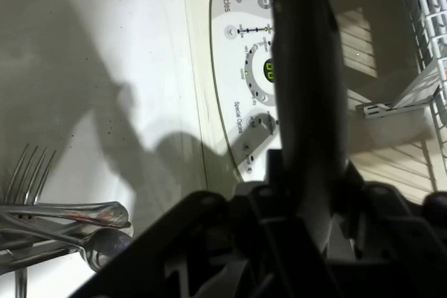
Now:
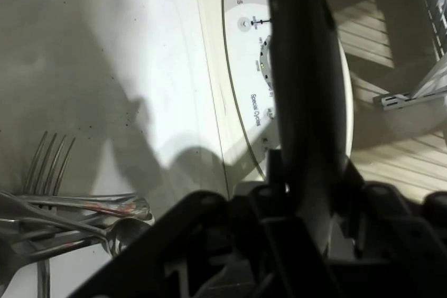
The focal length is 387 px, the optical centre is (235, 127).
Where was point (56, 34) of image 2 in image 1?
[42, 45]
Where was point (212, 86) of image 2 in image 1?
[197, 92]
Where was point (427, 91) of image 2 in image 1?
[407, 102]
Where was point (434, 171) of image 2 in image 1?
[411, 180]
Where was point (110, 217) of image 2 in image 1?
[89, 226]
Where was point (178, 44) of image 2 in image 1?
[165, 50]
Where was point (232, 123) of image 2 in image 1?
[215, 130]
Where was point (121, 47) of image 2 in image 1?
[106, 56]
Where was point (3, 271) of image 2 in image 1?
out of view
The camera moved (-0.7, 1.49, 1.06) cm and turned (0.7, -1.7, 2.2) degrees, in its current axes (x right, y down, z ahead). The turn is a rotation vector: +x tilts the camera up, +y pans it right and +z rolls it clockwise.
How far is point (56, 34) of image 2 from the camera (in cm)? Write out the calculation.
In image 1: (42, 45)
Lens distortion: small
With the camera's turn undone = (42, 45) rotated by (-0.7, 1.7, -2.2) degrees = (54, 58)
Disparity in y = 58 - 34 = 24 px
Pixels from centre = 58 - 127 = -69 px
Depth = (focal length * move down - pixels from centre * move ahead) / disparity = (387 * 1.49 - (-69) * 1.06) / 24 = (576.63 - (-73.14)) / 24 = 649.77 / 24 = 27.1 cm
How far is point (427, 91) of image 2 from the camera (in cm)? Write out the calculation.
In image 1: (407, 102)
Lens distortion: small
With the camera's turn undone = (407, 102) rotated by (-0.7, 1.7, -2.2) degrees = (420, 100)
Disparity in y = 100 - 91 = 9 px, too small to triangulate
Estimated depth: about 65.3 cm
